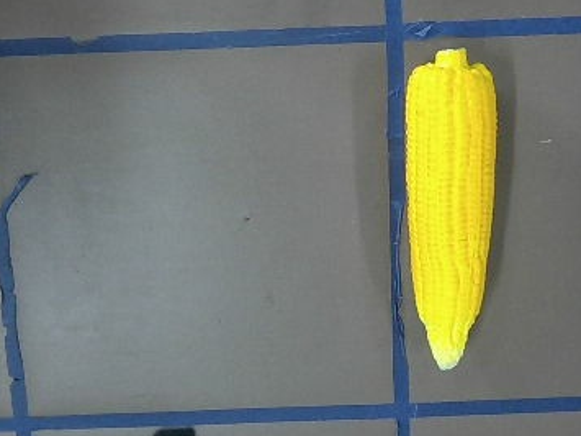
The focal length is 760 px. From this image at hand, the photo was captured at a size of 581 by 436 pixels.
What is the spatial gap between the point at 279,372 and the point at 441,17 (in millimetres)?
243

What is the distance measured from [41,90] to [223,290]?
162 millimetres

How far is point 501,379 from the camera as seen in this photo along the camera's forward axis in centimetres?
48.2

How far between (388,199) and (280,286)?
3.42 inches

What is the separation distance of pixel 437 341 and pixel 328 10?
20.6cm

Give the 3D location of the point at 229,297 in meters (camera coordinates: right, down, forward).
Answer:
(-0.037, 0.049, 0.487)

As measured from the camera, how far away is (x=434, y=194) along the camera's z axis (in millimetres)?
417

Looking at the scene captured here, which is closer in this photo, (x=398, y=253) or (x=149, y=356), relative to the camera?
(x=398, y=253)

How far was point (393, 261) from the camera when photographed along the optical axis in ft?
1.55

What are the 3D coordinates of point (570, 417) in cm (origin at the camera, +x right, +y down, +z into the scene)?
(17.9, 12.8, 48.3)

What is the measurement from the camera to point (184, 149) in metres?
0.47

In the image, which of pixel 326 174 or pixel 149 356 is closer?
pixel 326 174

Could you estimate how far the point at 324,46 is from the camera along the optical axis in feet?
1.46

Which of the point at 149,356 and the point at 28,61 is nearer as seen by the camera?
the point at 28,61

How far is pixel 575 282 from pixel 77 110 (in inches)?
12.66

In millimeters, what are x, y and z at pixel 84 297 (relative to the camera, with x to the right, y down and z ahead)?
(-128, 49, 495)

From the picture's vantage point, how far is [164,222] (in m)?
0.48

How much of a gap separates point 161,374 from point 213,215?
0.11 metres

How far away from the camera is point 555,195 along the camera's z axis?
45.2 cm

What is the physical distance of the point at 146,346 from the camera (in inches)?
19.65

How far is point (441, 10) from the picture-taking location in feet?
1.42
